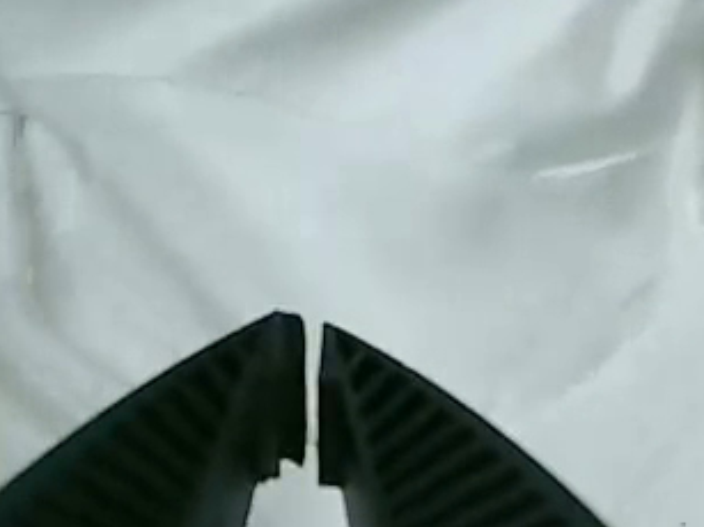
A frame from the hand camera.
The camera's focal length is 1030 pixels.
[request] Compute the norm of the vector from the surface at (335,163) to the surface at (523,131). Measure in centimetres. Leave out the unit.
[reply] 3.9
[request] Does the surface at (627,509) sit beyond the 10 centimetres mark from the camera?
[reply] Yes.
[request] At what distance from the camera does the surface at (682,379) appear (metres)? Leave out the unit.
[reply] 0.229
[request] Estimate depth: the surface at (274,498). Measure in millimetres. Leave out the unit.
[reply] 234
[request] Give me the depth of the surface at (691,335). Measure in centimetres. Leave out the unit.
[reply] 22.6
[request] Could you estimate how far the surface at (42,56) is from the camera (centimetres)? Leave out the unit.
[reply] 20.3
